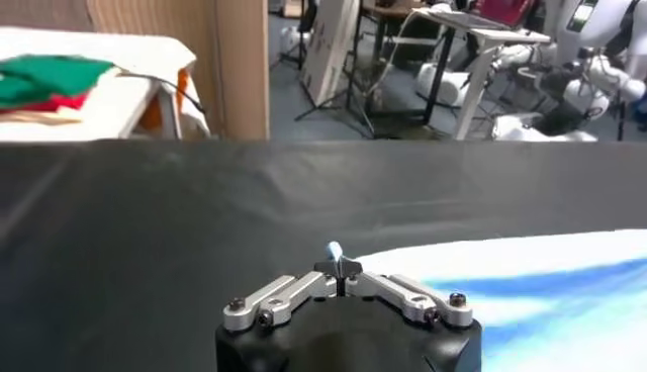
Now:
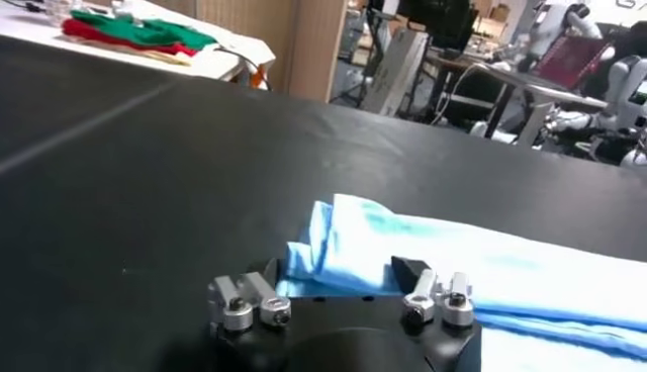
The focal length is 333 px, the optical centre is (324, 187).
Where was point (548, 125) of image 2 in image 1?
[494, 64]
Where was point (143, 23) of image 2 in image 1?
[2, 73]
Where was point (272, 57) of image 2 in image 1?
[193, 57]
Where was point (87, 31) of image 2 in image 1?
out of view
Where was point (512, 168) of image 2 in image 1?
[489, 188]
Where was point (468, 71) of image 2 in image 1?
[409, 19]
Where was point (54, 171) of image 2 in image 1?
out of view
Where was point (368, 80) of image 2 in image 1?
[306, 37]
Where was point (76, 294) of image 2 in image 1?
out of view
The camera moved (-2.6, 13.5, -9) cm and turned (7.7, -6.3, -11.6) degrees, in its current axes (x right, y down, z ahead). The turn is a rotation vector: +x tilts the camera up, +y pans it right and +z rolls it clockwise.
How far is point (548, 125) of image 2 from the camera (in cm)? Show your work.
Same point in image 1: (494, 64)
Lens distortion: small
Without the rotation = (494, 64) rotated by (-7.7, 6.3, 11.6) degrees = (554, 147)
Disparity in y = 147 - 125 = 22 px
Pixels from centre = 147 - 187 = -40 px
Depth = (focal length * move down - pixels from centre * move ahead) / disparity = (333 * 13.5 - (-40) * (-9)) / 22 = (4495.5 - 360) / 22 = 4135.5 / 22 = 188.0 cm
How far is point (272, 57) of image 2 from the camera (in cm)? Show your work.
Same point in image 1: (193, 57)
Lens distortion: small
Without the rotation = (193, 57) rotated by (-7.7, 6.3, 11.6) degrees = (260, 91)
Disparity in y = 91 - 57 = 34 px
Pixels from centre = 91 - 187 = -96 px
Depth = (focal length * move down - pixels from centre * move ahead) / disparity = (333 * 13.5 - (-96) * (-9)) / 34 = (4495.5 - 864) / 34 = 3631.5 / 34 = 106.8 cm
